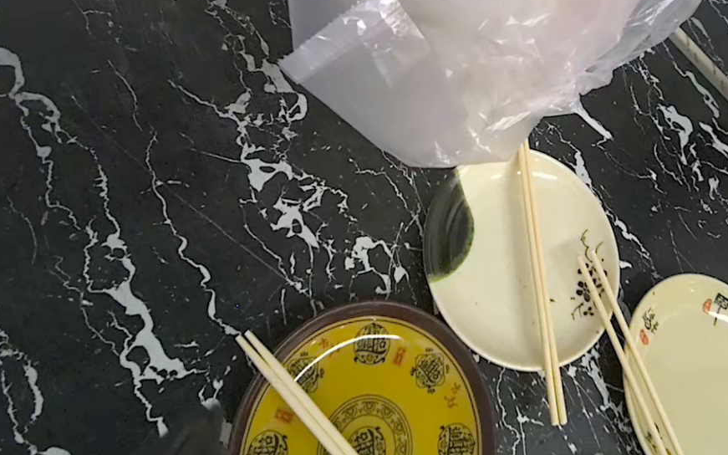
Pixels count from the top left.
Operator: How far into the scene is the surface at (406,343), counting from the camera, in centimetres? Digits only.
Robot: 37.2
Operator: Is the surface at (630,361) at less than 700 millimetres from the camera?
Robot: yep
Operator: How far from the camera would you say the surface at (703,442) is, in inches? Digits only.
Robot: 15.0
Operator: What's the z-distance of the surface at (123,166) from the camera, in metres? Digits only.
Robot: 0.393
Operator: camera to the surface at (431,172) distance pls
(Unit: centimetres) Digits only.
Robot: 42.0
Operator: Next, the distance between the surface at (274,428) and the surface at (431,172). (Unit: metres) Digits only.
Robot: 0.181
